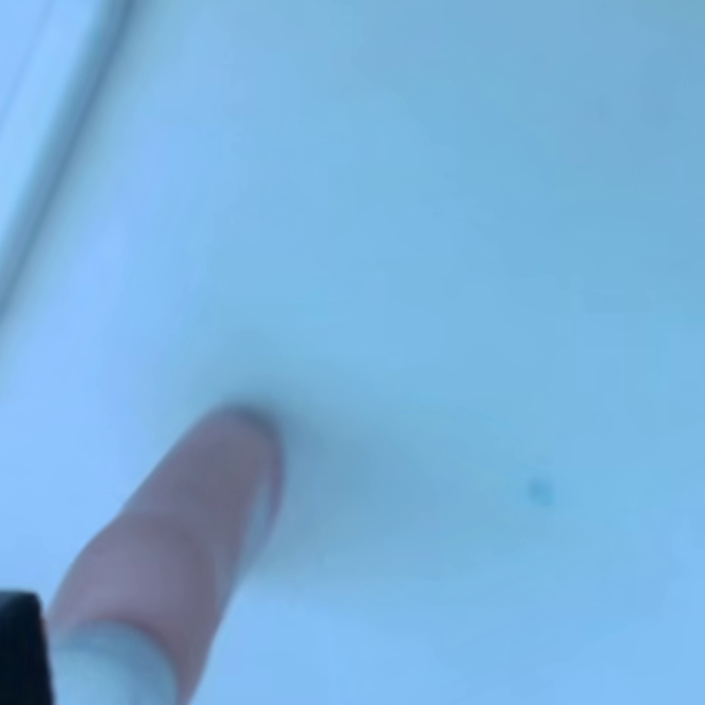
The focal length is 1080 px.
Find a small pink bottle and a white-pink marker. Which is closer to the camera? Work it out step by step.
Small pink bottle: at (135, 613), depth ≈ 20.8 cm
White-pink marker: at (73, 48), depth ≈ 26.5 cm
Comparison: 20.8 < 26.5
Closer: small pink bottle
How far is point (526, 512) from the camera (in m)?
0.30
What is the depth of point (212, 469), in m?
0.26
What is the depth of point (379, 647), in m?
0.32
